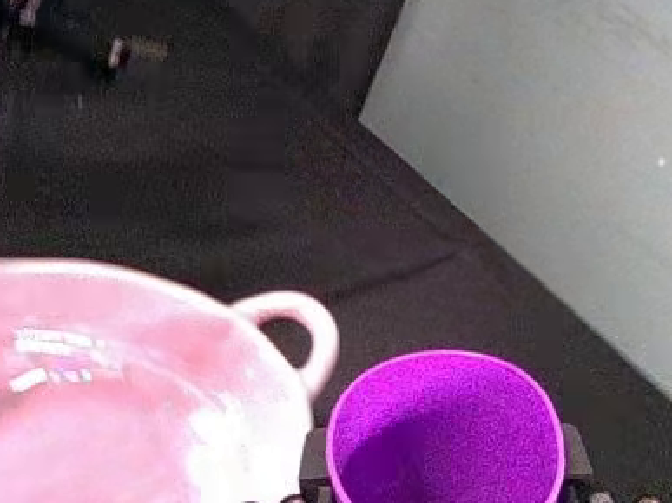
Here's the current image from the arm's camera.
In this image, the depth of the point at (379, 77) is roughly nine hundred eighty-four millimetres.
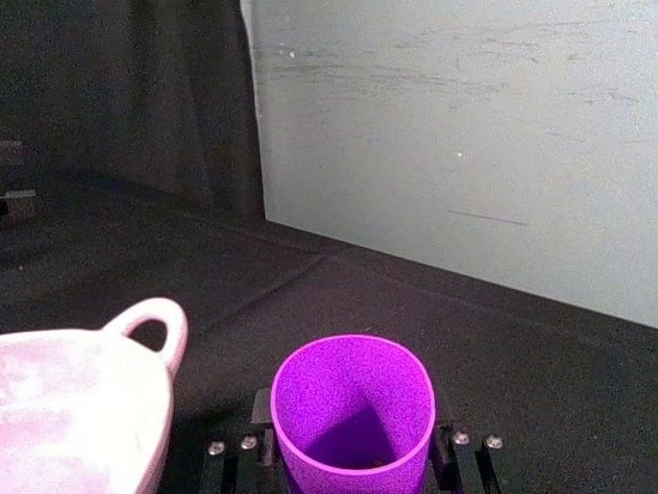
In this image, the depth of the point at (440, 290) is roughly four hundred millimetres.
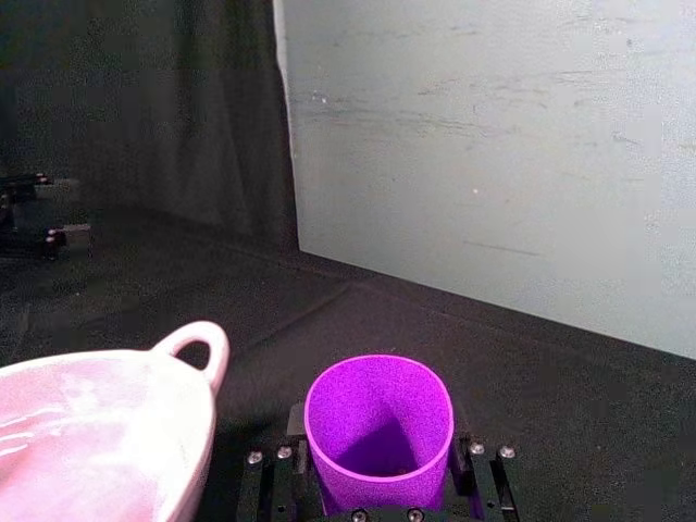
In this image, the depth of the point at (285, 340) is roughly three hundred sixty-four millimetres.
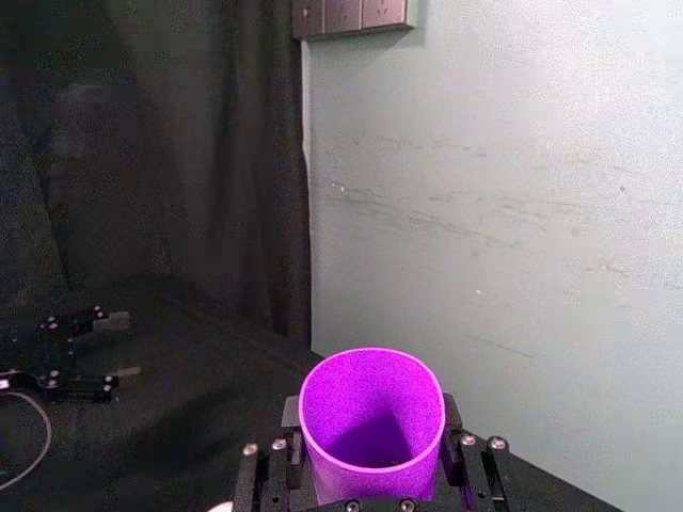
In this image, the depth of the point at (651, 436) is roughly six hundred thirteen millimetres.
